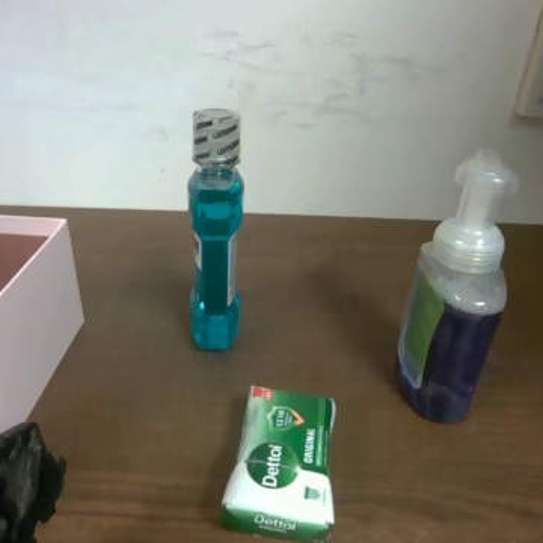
### After turning this image a quarter turn counterclockwise, is the green soap pack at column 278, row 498 below or above the bottle at column 459, row 296?
Below.

### For someone standing across from the camera and looking straight back at it, is the bottle at column 459, row 296 to the left or right of the green soap pack?
Left.

